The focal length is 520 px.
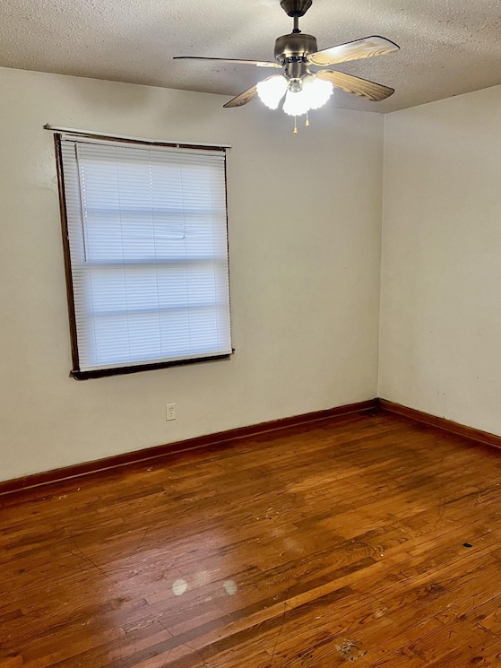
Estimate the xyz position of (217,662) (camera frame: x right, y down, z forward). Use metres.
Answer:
(-0.12, 1.20, 1.86)

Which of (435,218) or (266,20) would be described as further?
(435,218)

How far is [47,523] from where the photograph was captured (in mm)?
2879

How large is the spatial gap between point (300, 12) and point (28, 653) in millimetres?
2798

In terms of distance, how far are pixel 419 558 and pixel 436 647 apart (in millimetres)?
581

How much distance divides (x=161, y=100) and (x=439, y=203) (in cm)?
220

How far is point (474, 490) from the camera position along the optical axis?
3.14 m

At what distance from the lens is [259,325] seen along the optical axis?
403 cm

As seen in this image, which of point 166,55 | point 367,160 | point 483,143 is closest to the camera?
point 166,55

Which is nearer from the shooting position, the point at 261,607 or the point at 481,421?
the point at 261,607

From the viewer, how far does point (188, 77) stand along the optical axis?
10.7 feet

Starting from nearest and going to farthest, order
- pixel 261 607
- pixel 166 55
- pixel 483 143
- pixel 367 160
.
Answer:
pixel 261 607, pixel 166 55, pixel 483 143, pixel 367 160

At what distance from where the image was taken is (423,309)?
4266 mm

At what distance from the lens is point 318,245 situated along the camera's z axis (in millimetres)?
4228

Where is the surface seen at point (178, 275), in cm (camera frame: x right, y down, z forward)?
(-50, -41, 364)

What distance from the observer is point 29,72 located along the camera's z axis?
3063 millimetres

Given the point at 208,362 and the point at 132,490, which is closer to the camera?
the point at 132,490

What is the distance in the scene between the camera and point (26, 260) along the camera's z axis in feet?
10.4

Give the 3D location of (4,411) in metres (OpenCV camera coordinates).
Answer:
(-1.51, 0.48, 3.19)

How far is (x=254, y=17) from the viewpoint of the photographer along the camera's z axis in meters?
2.40

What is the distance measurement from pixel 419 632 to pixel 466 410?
2.32m

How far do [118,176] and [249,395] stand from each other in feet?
6.12

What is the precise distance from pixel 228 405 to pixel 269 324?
0.71 meters
